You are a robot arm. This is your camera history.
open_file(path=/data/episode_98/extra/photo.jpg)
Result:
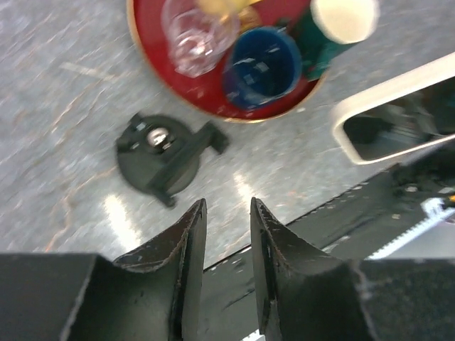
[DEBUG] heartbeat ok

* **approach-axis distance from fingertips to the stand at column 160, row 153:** 176 mm.
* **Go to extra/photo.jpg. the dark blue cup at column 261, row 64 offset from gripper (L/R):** Right by 46 mm.
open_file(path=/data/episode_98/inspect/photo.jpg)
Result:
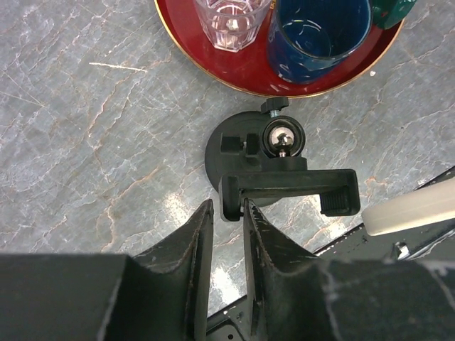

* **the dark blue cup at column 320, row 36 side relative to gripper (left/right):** Right.
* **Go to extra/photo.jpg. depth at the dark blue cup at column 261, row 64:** 403 mm.
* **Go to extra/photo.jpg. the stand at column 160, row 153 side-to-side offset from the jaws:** Left by 93 mm.
